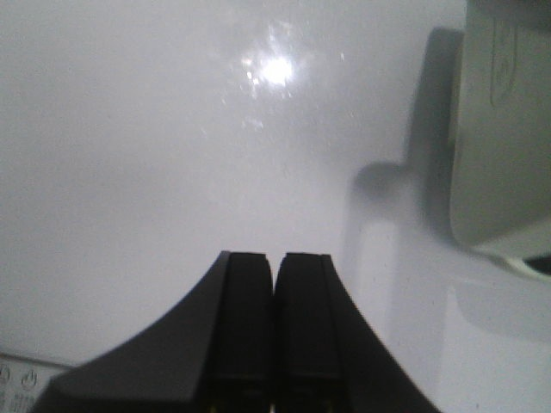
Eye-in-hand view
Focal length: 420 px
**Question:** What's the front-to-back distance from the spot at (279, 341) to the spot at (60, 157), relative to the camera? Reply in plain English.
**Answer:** Just about 253mm.

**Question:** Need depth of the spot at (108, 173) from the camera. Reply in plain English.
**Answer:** Its depth is about 335mm.

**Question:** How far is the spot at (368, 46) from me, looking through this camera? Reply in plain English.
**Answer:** I'd estimate 373mm.

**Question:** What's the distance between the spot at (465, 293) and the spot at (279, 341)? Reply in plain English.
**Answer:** They're about 290mm apart.

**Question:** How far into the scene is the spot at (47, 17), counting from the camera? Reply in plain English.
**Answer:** Its depth is about 364mm.

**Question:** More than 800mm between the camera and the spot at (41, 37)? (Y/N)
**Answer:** N.

